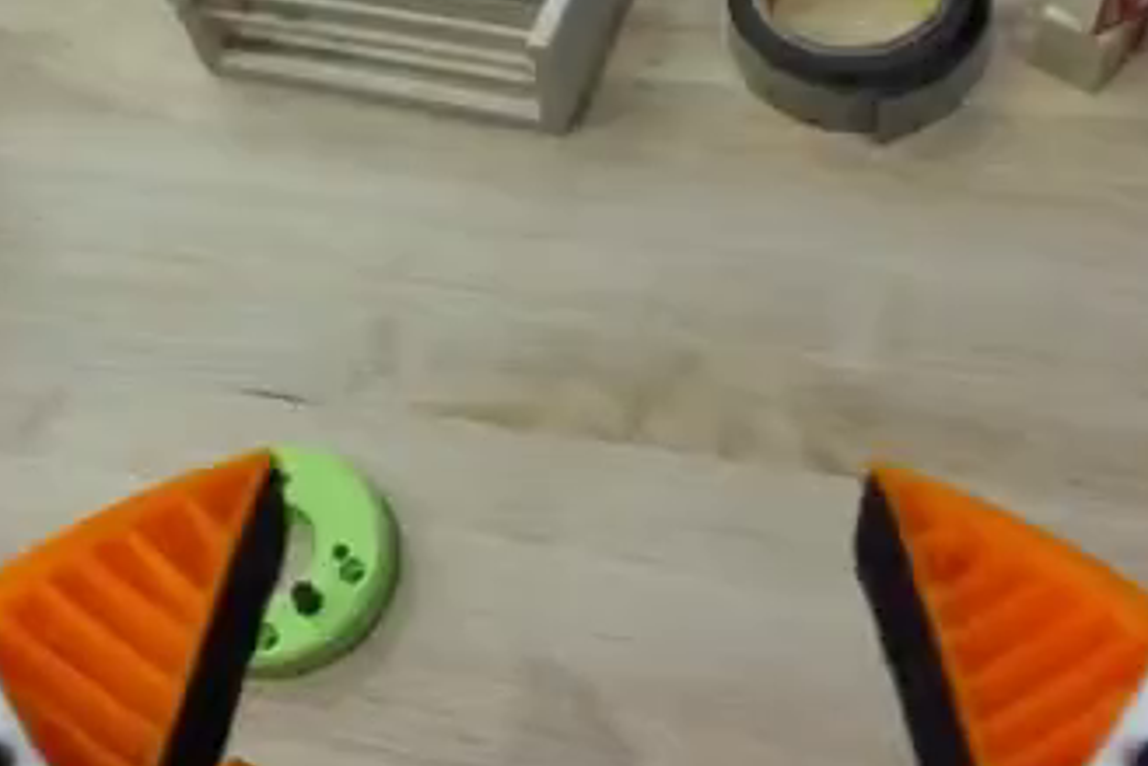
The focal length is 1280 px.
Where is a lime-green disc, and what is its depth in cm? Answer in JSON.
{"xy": [330, 599], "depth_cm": 45.9}
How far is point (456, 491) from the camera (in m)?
0.493
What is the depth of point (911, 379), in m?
0.488
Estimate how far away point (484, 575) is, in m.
0.476
